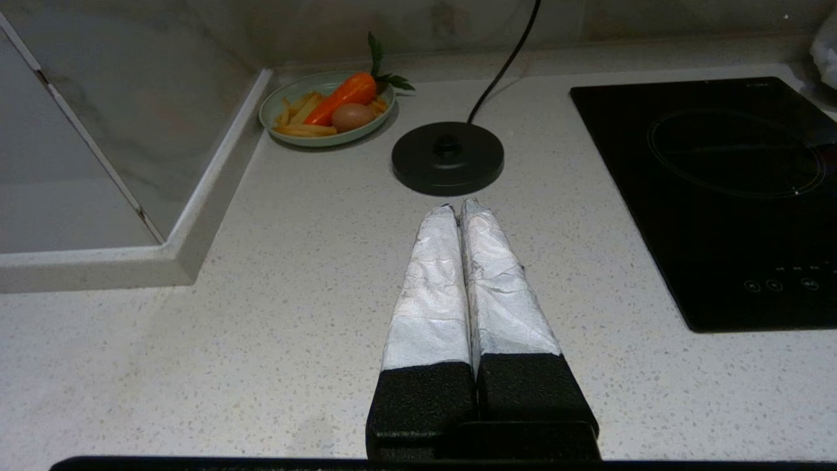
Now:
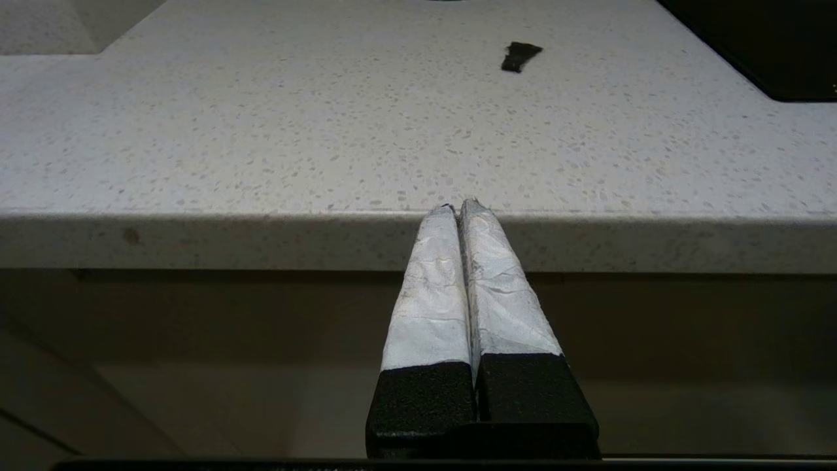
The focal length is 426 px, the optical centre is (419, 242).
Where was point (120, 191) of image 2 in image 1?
[244, 449]
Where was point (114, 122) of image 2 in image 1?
[223, 371]
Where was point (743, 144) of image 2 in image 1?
[661, 383]
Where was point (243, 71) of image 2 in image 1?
[303, 305]
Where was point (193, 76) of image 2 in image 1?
[268, 313]
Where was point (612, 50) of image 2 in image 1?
[576, 266]
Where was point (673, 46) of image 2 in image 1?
[624, 258]
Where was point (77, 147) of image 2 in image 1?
[205, 402]
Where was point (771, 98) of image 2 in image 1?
[690, 324]
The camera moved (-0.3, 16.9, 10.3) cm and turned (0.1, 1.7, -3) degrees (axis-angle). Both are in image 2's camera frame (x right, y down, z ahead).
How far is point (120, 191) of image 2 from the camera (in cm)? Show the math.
Same point in image 1: (244, 449)
Lens distortion: small
With the camera's turn undone = (244, 449) rotated by (-0.1, -1.7, 3) degrees = (218, 443)
Parallax in y = 443 - 191 = 252 px
Pixels from centre = 443 - 242 = 201 px
Depth = (focal length · move down - pixels from centre · move ahead) / parallax = (426 · 16.9 - 201 · 10.3) / 252 = (7199.4 - 2070.3) / 252 = 5129.1 / 252 = 20.4 cm
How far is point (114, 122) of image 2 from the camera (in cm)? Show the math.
Same point in image 1: (223, 371)
Lens distortion: small
With the camera's turn undone = (223, 371) rotated by (-0.1, -1.7, 3) degrees = (201, 363)
Parallax in y = 363 - 122 = 241 px
Pixels from centre = 363 - 242 = 121 px
Depth = (focal length · move down - pixels from centre · move ahead) / parallax = (426 · 16.9 - 121 · 10.3) / 241 = (7199.4 - 1246.3) / 241 = 5953.1 / 241 = 24.7 cm
